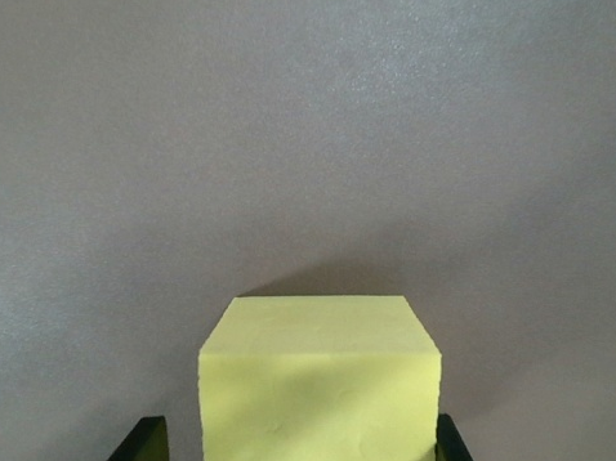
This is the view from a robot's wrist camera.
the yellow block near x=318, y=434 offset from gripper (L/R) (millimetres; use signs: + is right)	8
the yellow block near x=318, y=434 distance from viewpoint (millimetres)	127
